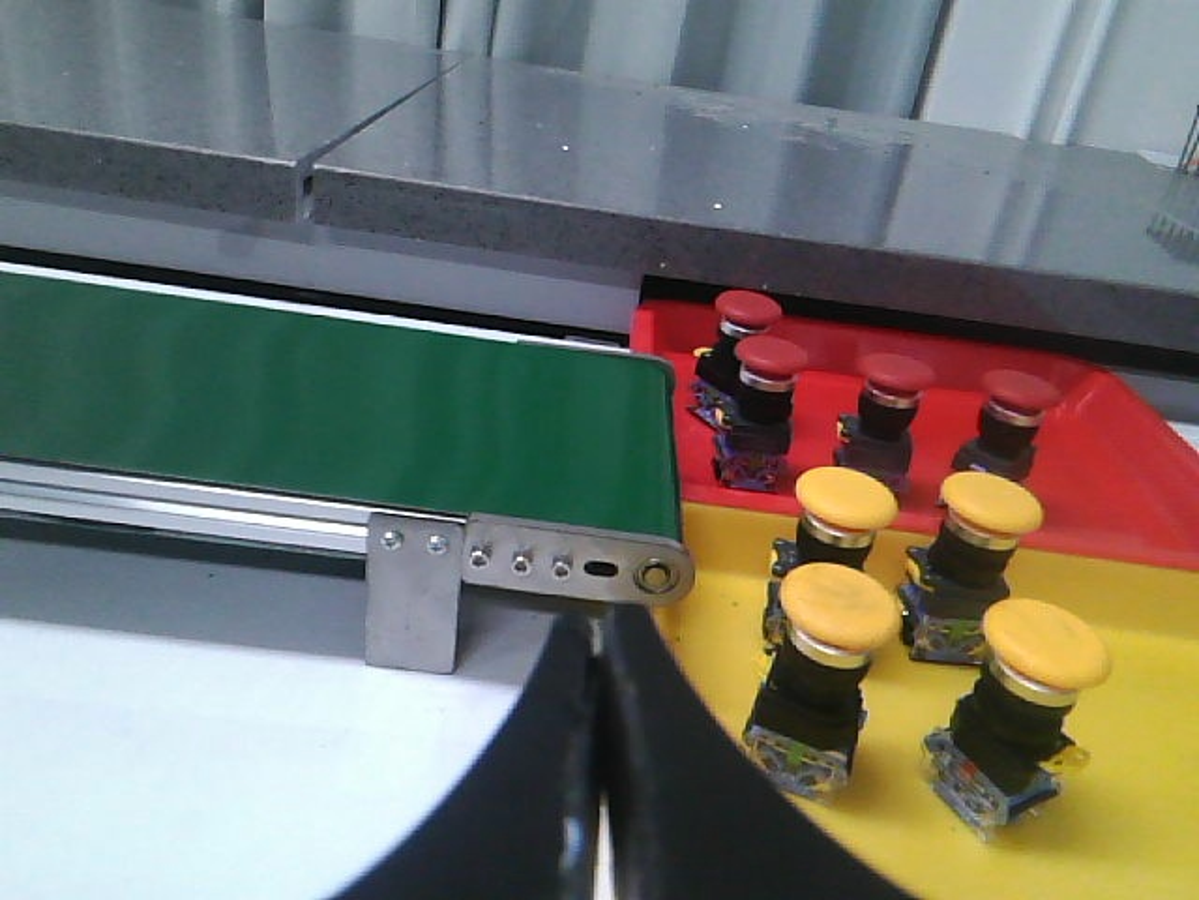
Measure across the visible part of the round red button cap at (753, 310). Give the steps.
Actual span ≈ 3.6 cm
Endpoints: (716, 298), (778, 319)
Span in pixels = √((778 − 716)² + (319 − 298)²) = 65 px
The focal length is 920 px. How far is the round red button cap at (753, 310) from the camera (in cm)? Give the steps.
Distance from the camera = focal length × actual span ÷ span in pixels = 920 × 3.6 ÷ 65 = 51.0 cm
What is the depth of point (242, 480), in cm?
31.7
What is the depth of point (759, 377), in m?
0.456
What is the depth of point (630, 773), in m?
0.079
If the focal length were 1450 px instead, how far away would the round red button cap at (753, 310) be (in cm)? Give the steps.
Distance from the camera = focal length × actual span ÷ span in pixels = 1450 × 3.6 ÷ 65 = 80.3 cm
